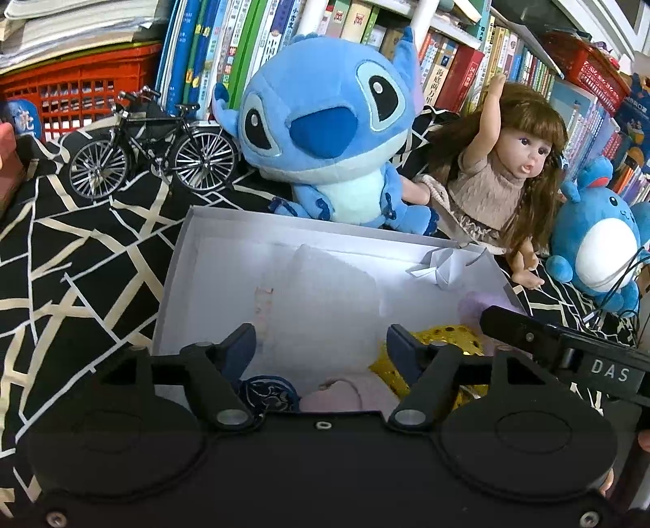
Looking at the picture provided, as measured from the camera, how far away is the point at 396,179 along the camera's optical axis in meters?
0.266

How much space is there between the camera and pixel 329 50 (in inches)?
7.14

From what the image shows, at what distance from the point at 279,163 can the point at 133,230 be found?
0.135m

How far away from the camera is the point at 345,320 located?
0.215m

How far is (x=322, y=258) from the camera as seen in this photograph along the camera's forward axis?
24.7 cm

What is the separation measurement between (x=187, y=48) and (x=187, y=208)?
0.533 ft

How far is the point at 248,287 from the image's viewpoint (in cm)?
20.9

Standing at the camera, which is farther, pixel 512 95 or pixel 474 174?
pixel 474 174

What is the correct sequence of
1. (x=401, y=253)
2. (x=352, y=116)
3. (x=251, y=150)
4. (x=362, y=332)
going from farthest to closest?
(x=401, y=253)
(x=251, y=150)
(x=362, y=332)
(x=352, y=116)

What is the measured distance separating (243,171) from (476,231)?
0.285m

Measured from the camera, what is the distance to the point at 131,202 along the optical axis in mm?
241

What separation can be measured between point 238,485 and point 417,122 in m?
0.374

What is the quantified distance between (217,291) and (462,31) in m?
0.385

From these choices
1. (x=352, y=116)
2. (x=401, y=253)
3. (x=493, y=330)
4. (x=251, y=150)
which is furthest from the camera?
(x=401, y=253)

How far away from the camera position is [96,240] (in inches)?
7.77

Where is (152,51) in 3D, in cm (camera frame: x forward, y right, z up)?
(19.8, -15.7, 18.8)

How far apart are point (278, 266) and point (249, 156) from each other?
9.5 centimetres

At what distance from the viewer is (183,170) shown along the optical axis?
0.871 feet

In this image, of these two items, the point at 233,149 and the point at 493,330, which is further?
the point at 233,149

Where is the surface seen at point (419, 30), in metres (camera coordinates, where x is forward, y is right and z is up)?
(0.238, 0.100, 0.235)

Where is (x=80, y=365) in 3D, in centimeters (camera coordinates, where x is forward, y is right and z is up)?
(12.9, -14.5, -6.6)

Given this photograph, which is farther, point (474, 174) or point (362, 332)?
point (474, 174)

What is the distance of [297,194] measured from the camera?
0.878 feet
